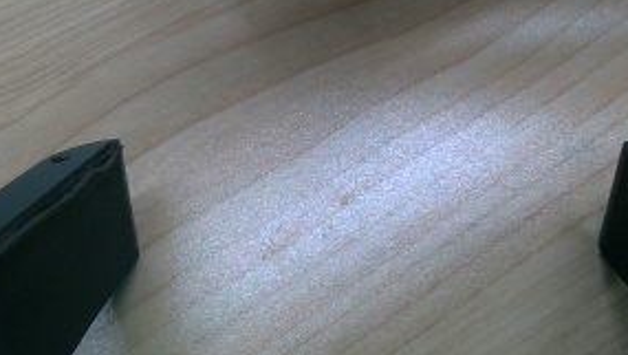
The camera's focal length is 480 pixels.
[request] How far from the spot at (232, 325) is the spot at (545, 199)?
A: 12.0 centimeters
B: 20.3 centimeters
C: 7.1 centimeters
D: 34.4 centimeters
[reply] C: 7.1 centimeters
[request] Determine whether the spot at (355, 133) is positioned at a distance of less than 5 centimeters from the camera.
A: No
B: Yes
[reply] A: No
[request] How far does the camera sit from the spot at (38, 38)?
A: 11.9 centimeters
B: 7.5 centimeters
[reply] A: 11.9 centimeters
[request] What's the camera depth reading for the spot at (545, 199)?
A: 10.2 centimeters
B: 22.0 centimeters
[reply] A: 10.2 centimeters
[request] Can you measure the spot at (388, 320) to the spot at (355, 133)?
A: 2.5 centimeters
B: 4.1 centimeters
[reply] B: 4.1 centimeters
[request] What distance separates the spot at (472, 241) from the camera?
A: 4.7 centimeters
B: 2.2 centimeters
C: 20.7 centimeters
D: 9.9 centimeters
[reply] D: 9.9 centimeters
